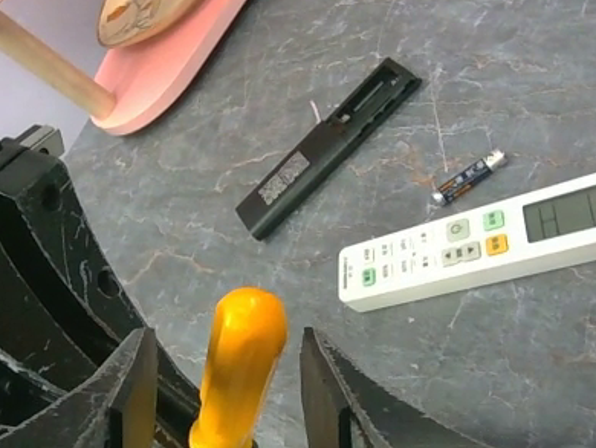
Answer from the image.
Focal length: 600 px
How far apart, point to point, are the orange handle at (239, 367) and the flat black bar at (332, 147) (inches)? Answer: ~11.4 inches
Taking 4 inches as the threshold, is the orange handle at (239, 367) beyond it from the camera? (yes/no) Answer: yes
Estimate depth: pixel (581, 285). Give it in inches. Answer: ~11.3 inches
What's the distance from my viewpoint to the flat black bar at (332, 147) (inches)? Answer: ~16.1 inches
Quick one: depth of pixel (434, 318) (inches)? Answer: ~12.6 inches
